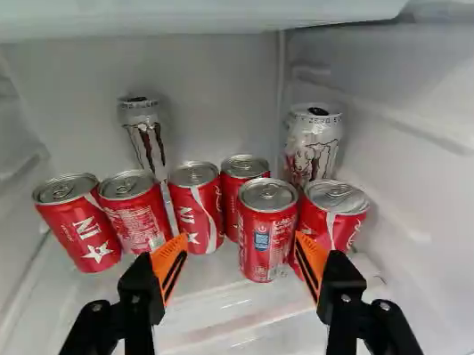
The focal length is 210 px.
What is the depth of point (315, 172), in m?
0.235
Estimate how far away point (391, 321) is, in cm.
10.4
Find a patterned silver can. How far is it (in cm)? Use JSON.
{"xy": [314, 125], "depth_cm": 21.1}
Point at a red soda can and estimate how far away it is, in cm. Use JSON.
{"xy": [65, 200], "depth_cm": 18.9}
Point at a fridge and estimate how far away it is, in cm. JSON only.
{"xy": [413, 56], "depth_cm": 16.2}
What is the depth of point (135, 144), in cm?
28.2
